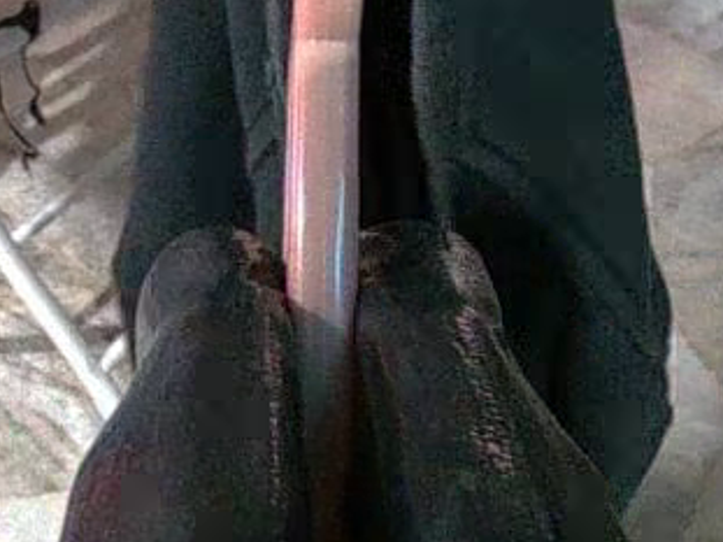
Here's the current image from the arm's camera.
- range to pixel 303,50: 3.3 inches
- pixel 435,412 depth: 2.6 inches
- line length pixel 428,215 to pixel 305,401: 1.1 inches
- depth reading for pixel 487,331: 3.0 inches
